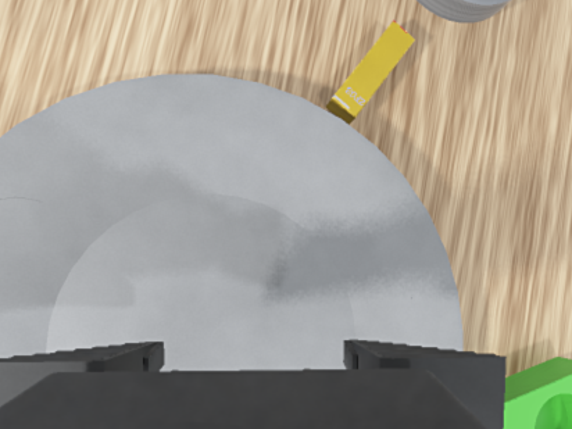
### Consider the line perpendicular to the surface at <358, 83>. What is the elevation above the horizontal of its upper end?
90°

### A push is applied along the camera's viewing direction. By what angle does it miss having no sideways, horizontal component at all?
16°

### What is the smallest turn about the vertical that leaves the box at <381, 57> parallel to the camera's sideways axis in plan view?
53°

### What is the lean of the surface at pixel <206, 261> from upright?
90°

